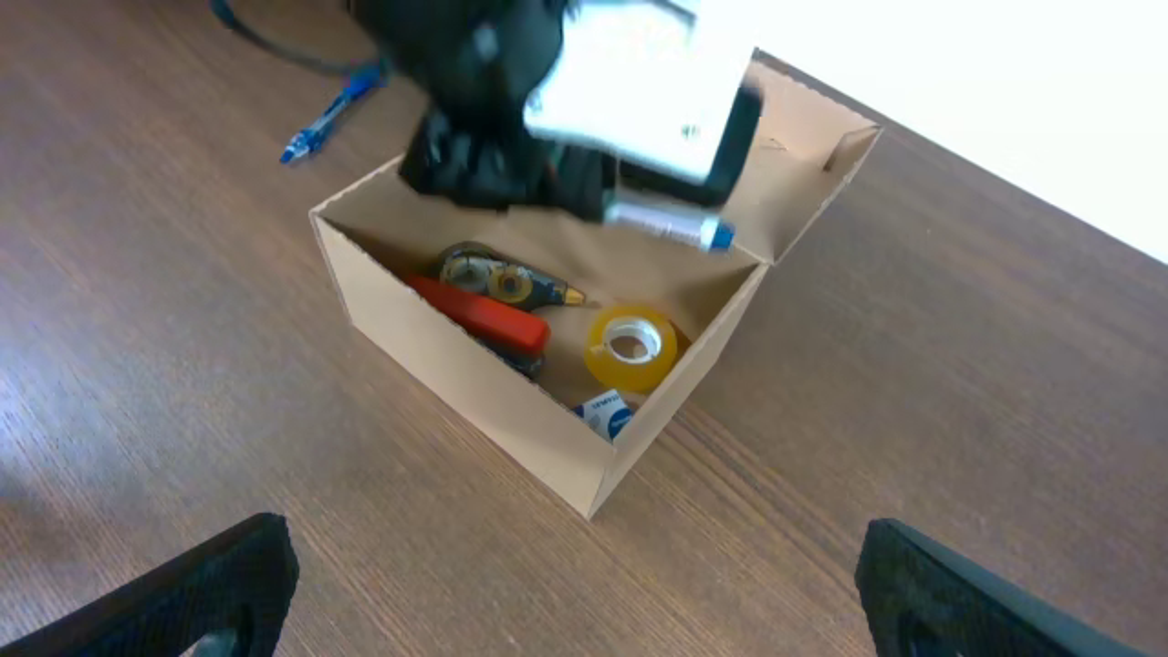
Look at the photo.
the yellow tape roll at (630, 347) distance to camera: 0.379m.
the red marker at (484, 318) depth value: 0.338m.
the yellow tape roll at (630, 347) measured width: 0.054m.
